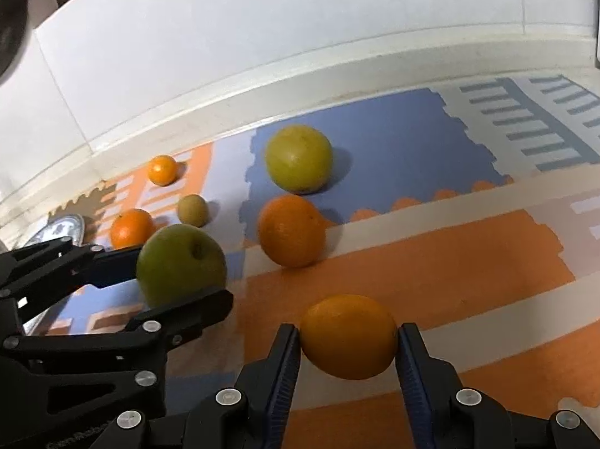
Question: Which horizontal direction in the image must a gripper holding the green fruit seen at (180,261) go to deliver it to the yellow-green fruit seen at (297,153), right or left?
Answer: right

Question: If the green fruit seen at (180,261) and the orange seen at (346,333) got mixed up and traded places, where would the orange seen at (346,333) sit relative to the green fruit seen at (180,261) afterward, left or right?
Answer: left

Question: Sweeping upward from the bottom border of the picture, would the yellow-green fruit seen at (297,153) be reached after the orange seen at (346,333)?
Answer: yes

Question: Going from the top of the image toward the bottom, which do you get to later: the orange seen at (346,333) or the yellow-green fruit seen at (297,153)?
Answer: the orange

